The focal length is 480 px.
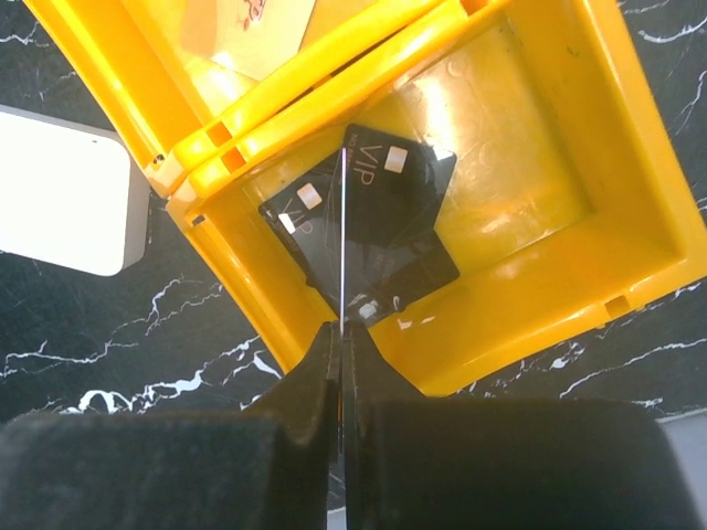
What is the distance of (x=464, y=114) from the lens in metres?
0.222

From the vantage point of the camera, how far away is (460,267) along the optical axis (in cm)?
24.4

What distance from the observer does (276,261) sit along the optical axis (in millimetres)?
233

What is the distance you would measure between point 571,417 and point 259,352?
25.3 cm

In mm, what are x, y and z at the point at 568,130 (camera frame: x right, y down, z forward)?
(95, -59, 211)

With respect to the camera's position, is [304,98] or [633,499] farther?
[304,98]

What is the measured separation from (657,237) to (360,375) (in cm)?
13.4

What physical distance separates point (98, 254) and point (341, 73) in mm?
163

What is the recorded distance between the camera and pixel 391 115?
8.86 inches

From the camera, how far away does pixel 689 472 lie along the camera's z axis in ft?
0.857

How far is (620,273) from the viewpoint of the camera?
0.175 metres

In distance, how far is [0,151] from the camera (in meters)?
0.229

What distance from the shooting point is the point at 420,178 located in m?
0.229

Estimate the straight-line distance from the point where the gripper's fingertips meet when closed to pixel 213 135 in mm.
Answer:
74

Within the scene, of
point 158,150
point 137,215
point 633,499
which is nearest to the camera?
point 633,499

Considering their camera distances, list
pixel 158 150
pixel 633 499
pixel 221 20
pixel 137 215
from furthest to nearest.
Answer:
pixel 137 215
pixel 221 20
pixel 158 150
pixel 633 499

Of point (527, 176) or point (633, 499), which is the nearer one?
point (633, 499)

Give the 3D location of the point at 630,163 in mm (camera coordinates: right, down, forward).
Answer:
(94, -34, 162)

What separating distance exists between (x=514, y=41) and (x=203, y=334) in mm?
218

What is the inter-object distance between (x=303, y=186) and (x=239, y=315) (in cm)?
8.4

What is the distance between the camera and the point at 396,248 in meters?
0.239

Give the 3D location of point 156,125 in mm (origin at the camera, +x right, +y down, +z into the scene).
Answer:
(-83, -59, 200)

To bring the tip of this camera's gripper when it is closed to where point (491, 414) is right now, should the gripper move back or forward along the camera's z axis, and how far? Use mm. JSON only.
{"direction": "back", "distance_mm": 116}

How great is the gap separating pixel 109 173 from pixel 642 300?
0.231 metres

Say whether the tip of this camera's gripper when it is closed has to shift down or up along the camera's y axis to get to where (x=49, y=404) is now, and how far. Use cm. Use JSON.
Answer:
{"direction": "down", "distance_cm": 7.0}

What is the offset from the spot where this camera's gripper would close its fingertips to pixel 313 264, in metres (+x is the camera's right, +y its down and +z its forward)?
(-0.011, -0.019, 0.090)

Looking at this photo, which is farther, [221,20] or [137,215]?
[137,215]
